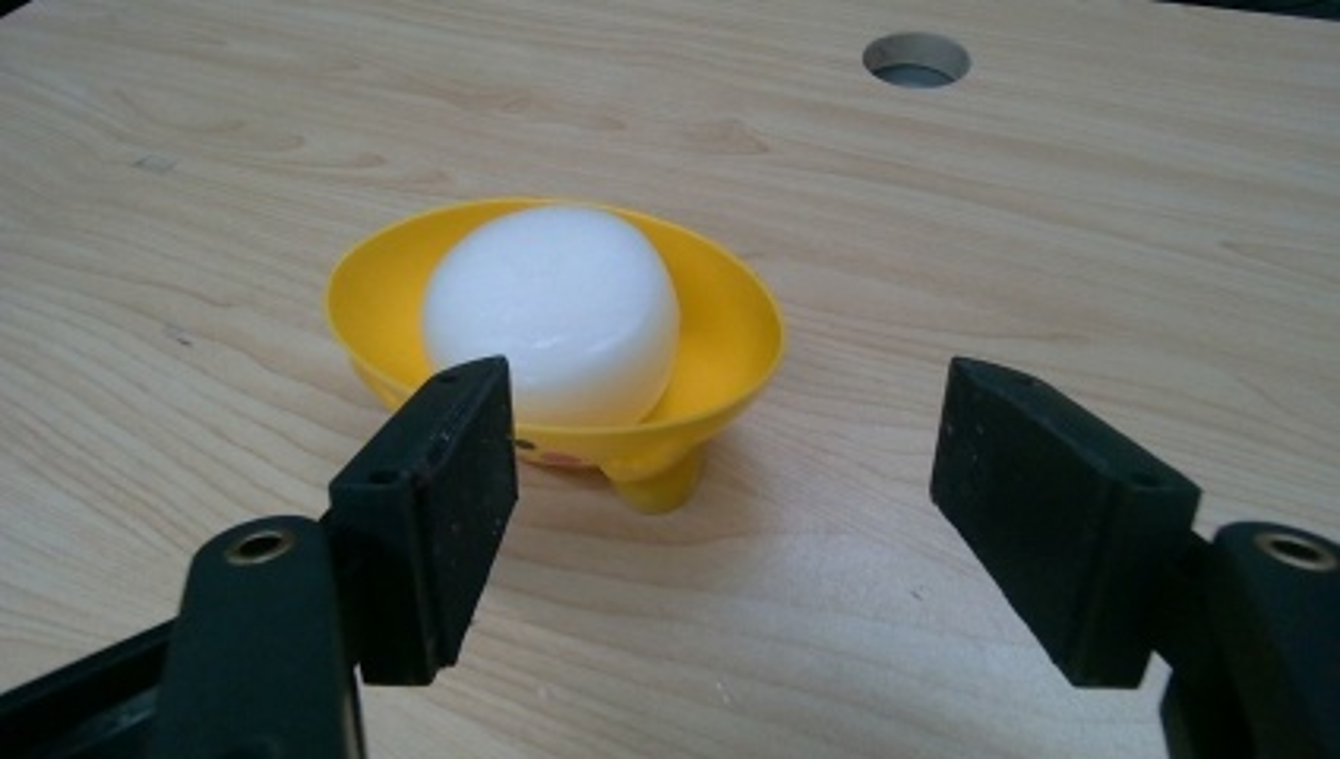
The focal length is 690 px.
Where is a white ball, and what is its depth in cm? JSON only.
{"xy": [551, 292], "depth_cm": 16.7}
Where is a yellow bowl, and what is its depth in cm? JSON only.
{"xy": [643, 453], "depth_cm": 16.4}
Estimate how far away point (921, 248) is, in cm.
25.5
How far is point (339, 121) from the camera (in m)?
0.34
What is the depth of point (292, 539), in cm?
6.5
